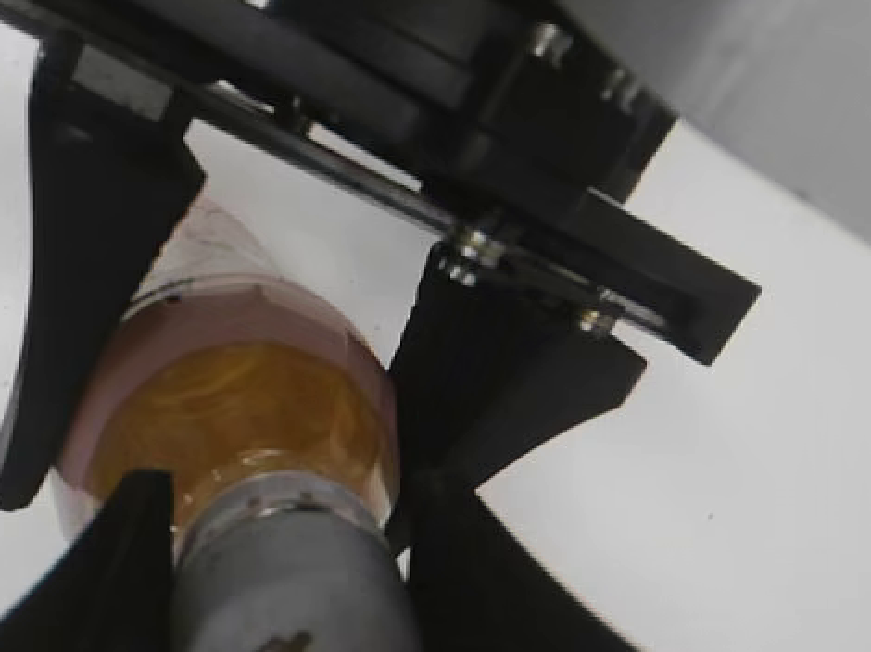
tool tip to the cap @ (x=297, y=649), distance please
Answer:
Distance from the claw tips to the cap @ (x=297, y=649) is estimated at 20 mm.
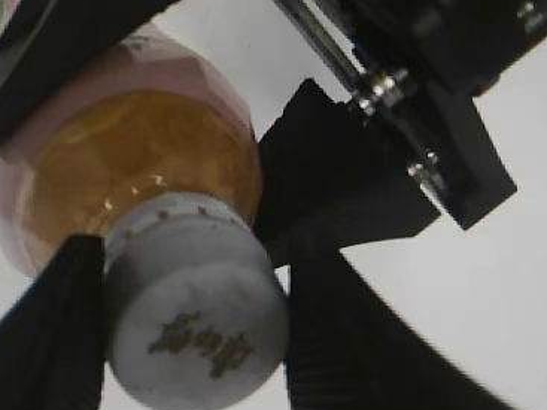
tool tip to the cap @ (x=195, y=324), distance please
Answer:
Distance from the claw tips to the cap @ (x=195, y=324) is estimated at 10 mm.
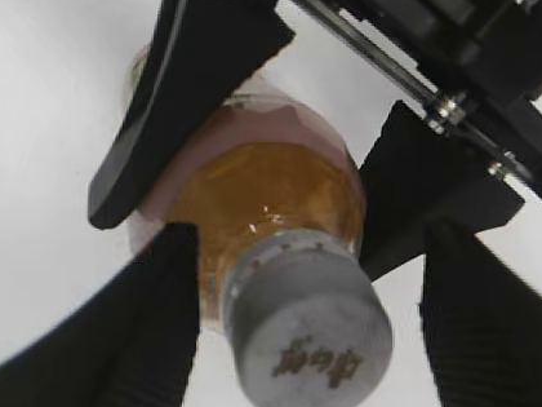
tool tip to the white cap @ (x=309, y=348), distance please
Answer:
Distance from the claw tips to the white cap @ (x=309, y=348) is estimated at 14 mm.
